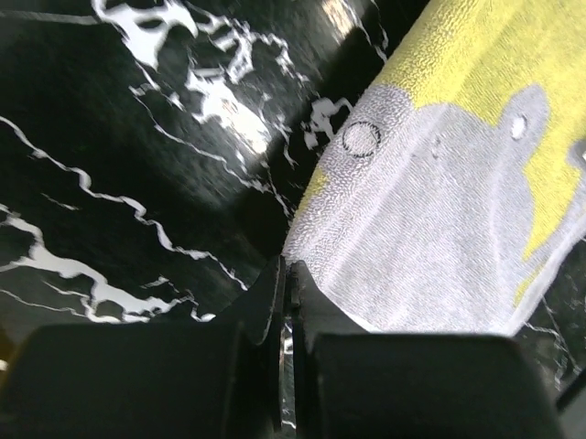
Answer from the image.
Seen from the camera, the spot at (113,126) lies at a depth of 14.1 cm.
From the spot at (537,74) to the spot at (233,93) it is 17.3 cm.
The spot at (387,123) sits 14.3 cm from the camera.
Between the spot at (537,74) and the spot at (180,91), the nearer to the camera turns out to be the spot at (180,91).
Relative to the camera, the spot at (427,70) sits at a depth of 14.6 cm.
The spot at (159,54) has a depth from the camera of 13.9 cm.
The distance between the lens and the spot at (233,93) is 15.4 cm.
